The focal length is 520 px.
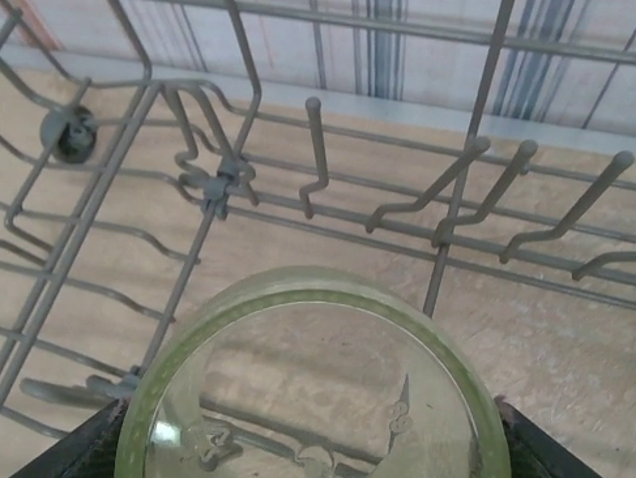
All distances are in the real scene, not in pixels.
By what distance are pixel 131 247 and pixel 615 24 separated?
268 millimetres

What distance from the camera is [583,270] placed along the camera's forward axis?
0.250 meters

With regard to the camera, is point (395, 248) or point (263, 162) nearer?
point (395, 248)

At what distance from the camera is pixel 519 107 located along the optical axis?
30.1 cm

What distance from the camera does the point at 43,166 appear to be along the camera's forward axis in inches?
12.17

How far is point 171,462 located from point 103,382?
14.4 centimetres

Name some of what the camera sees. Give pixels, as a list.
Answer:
- translucent yellow-green cup (312, 430)

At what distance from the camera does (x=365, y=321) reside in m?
0.100

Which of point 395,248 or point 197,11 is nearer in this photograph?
point 395,248

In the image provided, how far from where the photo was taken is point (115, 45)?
0.356 metres

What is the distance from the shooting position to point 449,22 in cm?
26.8

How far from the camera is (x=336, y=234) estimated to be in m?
0.274

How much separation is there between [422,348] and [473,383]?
0.012 m

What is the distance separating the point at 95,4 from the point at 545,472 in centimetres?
35.9

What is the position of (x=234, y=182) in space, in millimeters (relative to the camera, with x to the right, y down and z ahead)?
(-44, -29, 269)

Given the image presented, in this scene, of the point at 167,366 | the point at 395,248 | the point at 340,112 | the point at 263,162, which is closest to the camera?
the point at 167,366

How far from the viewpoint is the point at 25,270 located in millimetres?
289

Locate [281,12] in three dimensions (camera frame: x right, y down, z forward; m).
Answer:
(-0.020, -0.121, 0.278)
